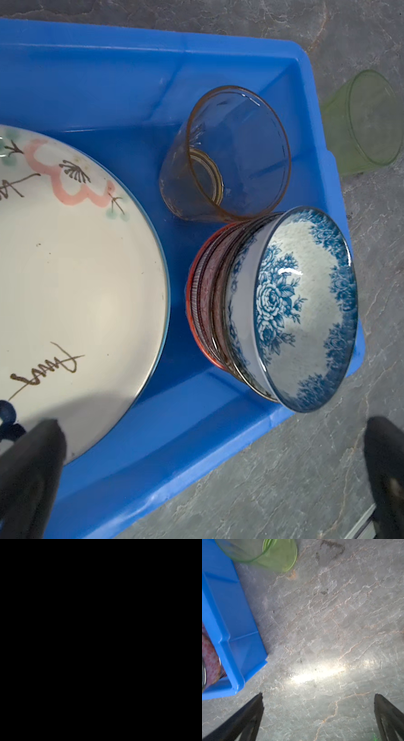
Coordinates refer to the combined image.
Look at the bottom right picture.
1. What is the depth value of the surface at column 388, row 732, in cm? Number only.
7.4
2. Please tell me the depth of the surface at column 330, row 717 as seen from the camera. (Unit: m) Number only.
0.273
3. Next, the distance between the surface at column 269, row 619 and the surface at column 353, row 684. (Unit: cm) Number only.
22.0
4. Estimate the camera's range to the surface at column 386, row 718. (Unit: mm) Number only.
73
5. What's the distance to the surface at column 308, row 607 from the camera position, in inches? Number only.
8.6
